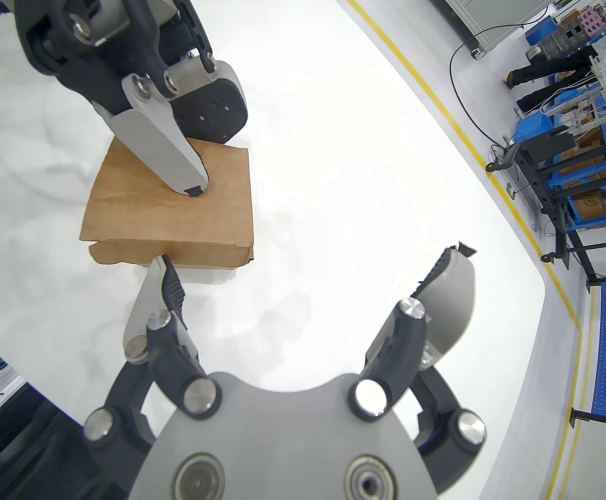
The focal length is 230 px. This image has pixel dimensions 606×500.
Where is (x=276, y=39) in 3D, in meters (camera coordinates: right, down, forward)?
(-0.020, -0.267, 0.288)

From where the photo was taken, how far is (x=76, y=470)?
1.142ft

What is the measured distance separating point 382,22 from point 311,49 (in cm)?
190.8

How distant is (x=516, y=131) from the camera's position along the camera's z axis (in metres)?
1.981

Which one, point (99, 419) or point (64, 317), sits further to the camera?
point (64, 317)

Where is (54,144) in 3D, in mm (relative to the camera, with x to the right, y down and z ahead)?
(-206, -85, 186)

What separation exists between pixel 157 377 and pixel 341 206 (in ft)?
0.835

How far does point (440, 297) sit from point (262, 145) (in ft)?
0.777

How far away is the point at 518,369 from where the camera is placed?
38.1 cm

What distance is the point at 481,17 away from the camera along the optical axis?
192.0 cm

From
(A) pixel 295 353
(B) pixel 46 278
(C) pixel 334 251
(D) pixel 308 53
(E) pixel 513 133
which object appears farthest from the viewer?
(E) pixel 513 133

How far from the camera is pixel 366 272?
0.283m

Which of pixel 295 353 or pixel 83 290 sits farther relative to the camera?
pixel 295 353

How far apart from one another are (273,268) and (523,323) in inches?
20.52

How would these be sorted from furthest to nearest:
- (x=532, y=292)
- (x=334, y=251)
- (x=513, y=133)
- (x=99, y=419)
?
(x=513, y=133), (x=532, y=292), (x=334, y=251), (x=99, y=419)

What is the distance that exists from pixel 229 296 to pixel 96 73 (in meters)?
0.186

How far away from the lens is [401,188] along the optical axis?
0.328m

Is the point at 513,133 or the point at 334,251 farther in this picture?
the point at 513,133

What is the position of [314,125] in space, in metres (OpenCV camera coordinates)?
(0.028, -0.148, 0.288)

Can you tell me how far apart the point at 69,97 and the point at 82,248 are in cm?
14.3

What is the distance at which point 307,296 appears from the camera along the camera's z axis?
0.249 meters

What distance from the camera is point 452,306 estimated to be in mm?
78

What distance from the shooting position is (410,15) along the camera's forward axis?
1.725 m
